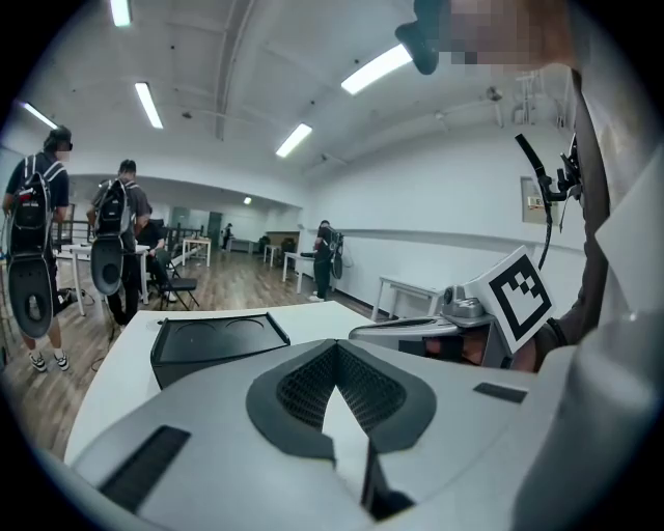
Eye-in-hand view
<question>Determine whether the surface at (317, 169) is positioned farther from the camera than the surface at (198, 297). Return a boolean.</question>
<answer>true</answer>
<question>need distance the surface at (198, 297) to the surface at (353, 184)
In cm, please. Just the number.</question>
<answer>355</answer>
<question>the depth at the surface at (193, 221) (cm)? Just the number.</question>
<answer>426</answer>
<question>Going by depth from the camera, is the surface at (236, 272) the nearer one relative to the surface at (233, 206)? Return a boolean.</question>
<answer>true</answer>
